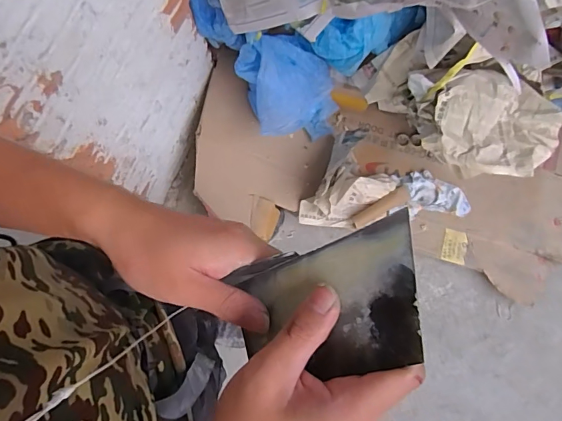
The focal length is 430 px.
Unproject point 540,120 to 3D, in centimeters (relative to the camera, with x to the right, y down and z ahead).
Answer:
(63.7, -22.2, 106.6)

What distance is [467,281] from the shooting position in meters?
1.336

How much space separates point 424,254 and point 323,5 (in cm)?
79.7

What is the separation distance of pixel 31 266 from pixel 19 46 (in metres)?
0.414

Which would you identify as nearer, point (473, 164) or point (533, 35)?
point (533, 35)

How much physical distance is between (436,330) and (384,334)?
4.113 ft

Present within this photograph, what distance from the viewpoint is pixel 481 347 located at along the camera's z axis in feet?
4.318

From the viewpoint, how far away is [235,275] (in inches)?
11.66

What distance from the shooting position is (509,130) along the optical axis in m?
1.073

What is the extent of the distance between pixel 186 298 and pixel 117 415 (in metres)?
0.144

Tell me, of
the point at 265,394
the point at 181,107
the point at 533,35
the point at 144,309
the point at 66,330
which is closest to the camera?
the point at 265,394

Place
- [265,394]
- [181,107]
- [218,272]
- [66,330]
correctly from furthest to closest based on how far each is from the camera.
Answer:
[181,107]
[66,330]
[218,272]
[265,394]

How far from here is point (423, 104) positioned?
110.4 cm

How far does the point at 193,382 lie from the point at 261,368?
1.075 ft

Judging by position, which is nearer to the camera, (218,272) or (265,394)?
(265,394)

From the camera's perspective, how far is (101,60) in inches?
31.61

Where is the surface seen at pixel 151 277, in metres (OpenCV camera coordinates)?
(-0.082, 0.042, 0.272)

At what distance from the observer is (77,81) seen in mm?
769

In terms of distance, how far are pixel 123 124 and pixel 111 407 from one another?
761mm

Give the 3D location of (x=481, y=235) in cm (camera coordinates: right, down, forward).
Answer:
(62.5, 7.8, 135.0)

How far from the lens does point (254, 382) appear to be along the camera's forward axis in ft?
0.766

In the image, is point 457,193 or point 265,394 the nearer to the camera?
point 265,394

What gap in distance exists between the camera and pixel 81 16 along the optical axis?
0.705 meters
